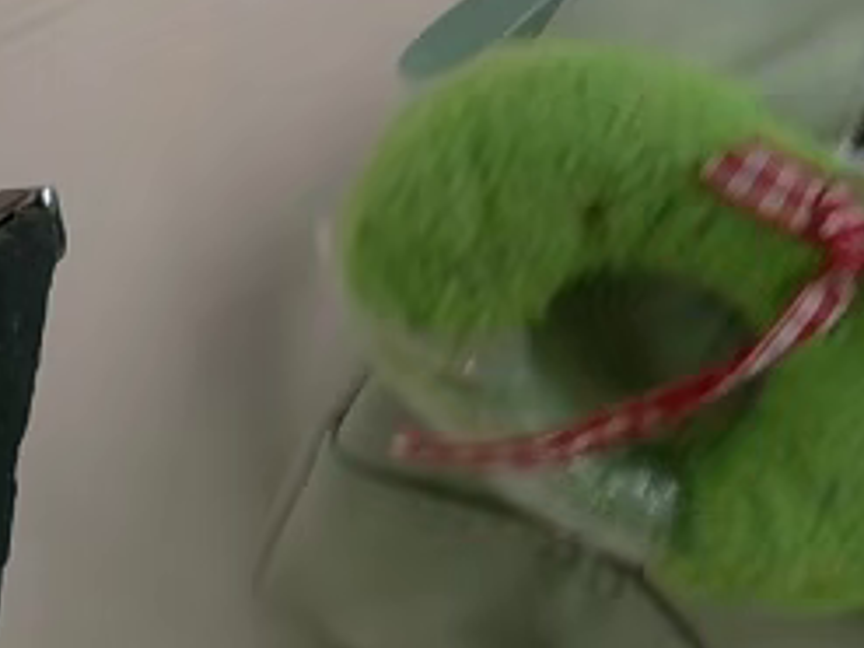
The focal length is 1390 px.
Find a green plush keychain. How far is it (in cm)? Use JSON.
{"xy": [564, 187], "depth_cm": 15.3}
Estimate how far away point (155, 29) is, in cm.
38.3
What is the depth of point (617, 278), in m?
0.163
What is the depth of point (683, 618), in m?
0.189
